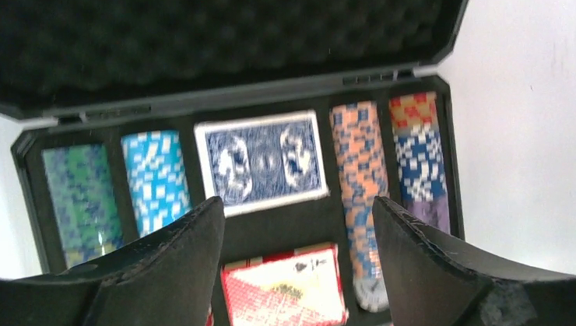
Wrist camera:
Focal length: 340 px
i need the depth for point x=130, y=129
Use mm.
243
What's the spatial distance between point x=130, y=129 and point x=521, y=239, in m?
0.404
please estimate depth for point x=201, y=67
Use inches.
9.7
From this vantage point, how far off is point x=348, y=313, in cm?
27.3
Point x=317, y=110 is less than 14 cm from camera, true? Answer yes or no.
No.
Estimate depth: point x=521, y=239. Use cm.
35.8
